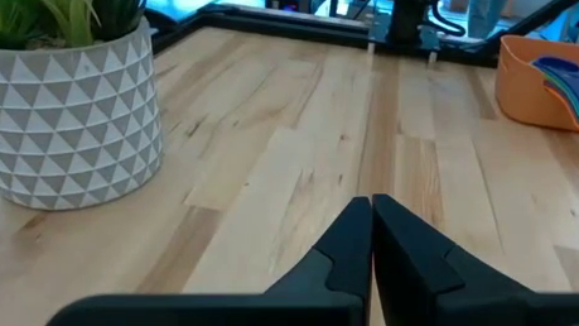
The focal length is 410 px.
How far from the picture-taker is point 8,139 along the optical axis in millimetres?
302

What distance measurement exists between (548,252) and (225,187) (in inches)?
10.90

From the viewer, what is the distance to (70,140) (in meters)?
0.305

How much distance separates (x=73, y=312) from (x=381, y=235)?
0.061 metres

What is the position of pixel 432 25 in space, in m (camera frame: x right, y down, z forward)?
(0.256, -0.246, 0.699)

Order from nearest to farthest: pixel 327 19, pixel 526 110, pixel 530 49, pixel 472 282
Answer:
pixel 472 282 → pixel 526 110 → pixel 530 49 → pixel 327 19

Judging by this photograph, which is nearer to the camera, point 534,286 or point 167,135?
point 534,286

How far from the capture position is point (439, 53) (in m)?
0.710

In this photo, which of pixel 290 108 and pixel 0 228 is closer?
pixel 0 228

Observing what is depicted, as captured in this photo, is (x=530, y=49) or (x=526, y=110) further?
(x=530, y=49)

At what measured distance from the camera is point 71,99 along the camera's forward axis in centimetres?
29.0

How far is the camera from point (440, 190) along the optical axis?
1.254 feet

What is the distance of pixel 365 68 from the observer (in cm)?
65.8

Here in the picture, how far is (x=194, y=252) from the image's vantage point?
30.3 centimetres

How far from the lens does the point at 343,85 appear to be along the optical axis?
1.945 ft

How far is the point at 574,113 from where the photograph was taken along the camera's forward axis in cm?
43.8

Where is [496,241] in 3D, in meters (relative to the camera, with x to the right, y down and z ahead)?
(0.170, 0.065, 0.323)

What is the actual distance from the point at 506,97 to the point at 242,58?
1.317 ft

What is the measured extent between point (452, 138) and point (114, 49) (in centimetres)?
36.9

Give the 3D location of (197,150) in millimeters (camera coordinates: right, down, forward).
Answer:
(-90, -13, 418)

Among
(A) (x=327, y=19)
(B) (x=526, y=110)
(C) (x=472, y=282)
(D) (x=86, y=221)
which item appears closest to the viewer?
(C) (x=472, y=282)

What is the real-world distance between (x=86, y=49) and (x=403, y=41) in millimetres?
546

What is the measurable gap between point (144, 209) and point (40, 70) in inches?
4.91
